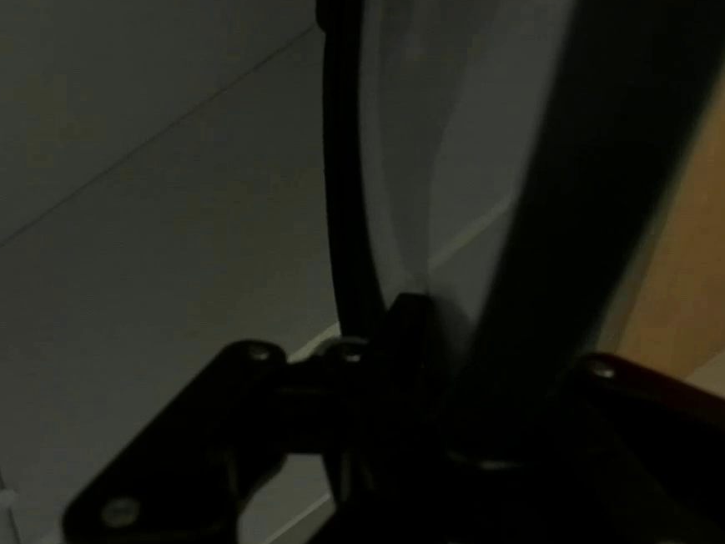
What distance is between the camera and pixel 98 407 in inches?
13.87

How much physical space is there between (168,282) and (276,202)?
0.286 feet

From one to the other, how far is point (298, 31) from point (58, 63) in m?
0.176

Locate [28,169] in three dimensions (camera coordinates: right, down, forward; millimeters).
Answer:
(-233, -71, 409)

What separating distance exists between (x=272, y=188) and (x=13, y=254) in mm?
199

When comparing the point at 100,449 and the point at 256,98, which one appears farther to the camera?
the point at 256,98

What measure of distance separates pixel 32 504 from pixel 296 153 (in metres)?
0.267

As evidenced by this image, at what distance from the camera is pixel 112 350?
37.0 cm

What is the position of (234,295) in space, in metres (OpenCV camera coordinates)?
(-0.080, 0.015, 0.372)

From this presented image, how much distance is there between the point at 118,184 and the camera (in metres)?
0.435

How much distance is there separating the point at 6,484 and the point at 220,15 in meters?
0.328

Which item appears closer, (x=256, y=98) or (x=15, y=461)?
(x=15, y=461)

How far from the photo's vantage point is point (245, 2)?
42.0 cm

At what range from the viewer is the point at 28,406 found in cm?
36.0

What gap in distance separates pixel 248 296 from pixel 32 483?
6.37 inches

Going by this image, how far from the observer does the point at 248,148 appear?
0.425m

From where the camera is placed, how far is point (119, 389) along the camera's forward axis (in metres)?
0.356

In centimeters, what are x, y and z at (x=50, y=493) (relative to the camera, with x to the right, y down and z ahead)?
(-17.5, 12.4, 33.0)

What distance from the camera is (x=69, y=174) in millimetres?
430

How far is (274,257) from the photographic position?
379mm
